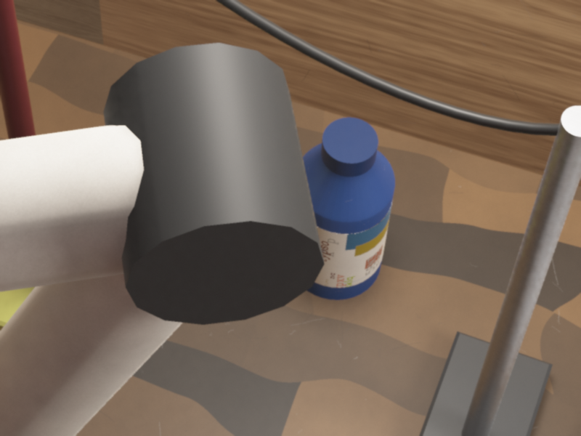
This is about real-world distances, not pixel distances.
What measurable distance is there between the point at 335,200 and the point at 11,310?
201mm

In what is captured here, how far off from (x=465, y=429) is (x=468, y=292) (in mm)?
106

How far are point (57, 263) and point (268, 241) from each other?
7.2cm

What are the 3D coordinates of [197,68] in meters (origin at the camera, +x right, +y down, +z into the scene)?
(-0.031, -0.050, 0.526)

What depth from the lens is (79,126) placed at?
0.993 m

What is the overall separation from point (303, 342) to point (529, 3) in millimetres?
440

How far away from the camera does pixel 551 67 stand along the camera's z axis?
1.291 meters

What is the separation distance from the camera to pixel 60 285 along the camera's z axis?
576 millimetres

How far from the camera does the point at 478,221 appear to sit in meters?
0.967

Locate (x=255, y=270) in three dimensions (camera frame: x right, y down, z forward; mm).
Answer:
(-12, 17, 522)

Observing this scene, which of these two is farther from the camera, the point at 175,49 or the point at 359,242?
the point at 359,242

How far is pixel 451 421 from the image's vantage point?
0.878 meters

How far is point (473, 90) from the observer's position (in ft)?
4.425

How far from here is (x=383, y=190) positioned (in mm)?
863

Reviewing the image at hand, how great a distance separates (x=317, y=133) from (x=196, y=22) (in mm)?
430

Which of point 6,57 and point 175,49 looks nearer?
point 175,49

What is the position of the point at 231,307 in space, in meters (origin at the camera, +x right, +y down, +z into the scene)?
(-0.020, 0.031, 0.541)

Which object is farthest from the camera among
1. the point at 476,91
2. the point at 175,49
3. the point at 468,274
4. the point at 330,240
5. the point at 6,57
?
the point at 476,91

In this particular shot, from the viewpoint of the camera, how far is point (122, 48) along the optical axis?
1.467 metres

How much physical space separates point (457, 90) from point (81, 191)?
874 millimetres

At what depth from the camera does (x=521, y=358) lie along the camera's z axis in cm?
90.1

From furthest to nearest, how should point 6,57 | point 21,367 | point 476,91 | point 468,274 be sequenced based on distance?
point 476,91
point 468,274
point 6,57
point 21,367
